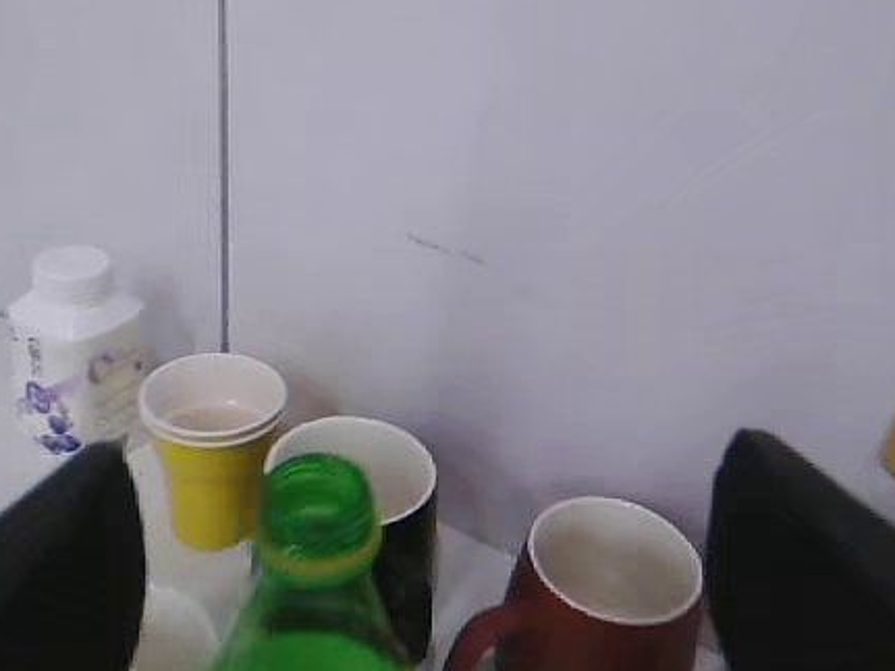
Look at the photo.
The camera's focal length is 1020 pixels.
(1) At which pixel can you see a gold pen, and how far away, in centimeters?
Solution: no gold pen in view
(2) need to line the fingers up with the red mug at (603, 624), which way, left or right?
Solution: right
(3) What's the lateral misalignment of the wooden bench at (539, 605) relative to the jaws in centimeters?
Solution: wooden bench not visible
